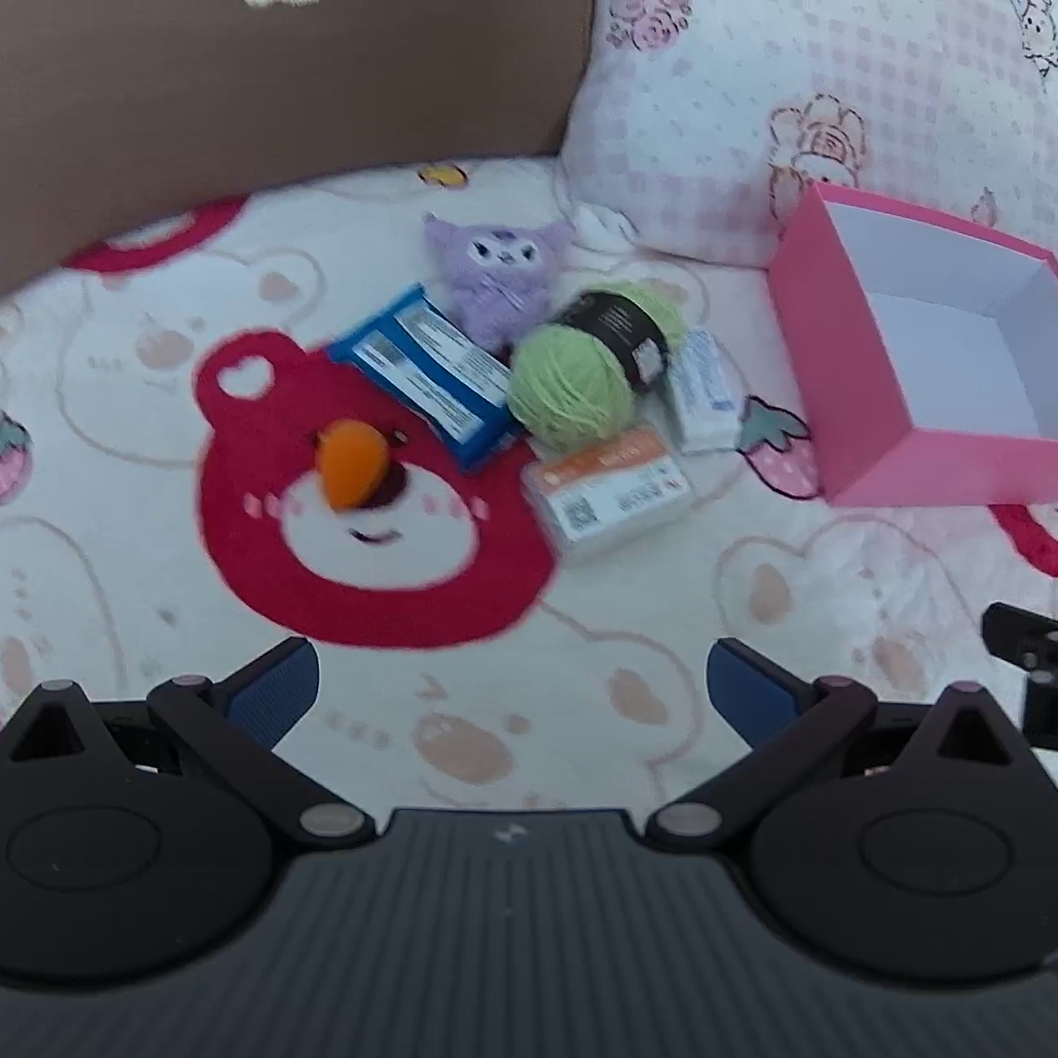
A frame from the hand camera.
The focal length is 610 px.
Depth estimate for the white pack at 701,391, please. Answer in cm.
About 38.0 centimeters.
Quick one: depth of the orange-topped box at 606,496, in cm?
That's 33.9 centimeters.
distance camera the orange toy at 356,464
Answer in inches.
13.5 inches or so.
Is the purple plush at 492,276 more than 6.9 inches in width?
no
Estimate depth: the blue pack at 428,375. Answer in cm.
37.2 centimeters or so.
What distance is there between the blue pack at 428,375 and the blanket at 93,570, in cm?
Around 25.6 centimeters.
